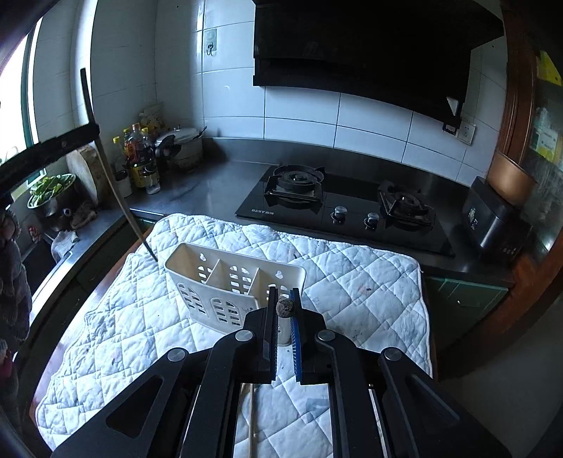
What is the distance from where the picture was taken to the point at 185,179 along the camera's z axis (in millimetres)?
861

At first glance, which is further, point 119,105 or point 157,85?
point 157,85

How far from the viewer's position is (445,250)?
571 millimetres

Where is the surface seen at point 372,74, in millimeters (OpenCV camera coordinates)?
(353, -634, 593)

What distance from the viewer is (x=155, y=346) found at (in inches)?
12.22

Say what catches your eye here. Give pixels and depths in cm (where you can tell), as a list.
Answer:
- caddy (225, 282): 33.9 cm
- loose chopstick (252, 419): 23.6 cm
- pot (183, 144): 83.1 cm
- black gas hob (345, 208): 66.0 cm
- dark cooker (496, 222)
- white quilted cloth (352, 278): 45.4 cm

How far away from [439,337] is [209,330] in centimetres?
95.9

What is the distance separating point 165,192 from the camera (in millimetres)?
776

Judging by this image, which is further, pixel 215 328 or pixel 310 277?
pixel 310 277

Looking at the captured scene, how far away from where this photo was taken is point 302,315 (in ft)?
0.309

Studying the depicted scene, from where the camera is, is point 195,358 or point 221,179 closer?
point 195,358

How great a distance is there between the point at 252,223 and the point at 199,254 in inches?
12.83

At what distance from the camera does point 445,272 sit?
0.521 metres

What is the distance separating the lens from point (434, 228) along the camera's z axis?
657mm

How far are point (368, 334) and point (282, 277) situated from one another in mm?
205

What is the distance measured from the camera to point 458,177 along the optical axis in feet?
2.543

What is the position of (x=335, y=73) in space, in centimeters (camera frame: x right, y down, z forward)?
(21.3, -64.2, 63.5)

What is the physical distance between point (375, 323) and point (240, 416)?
294 millimetres
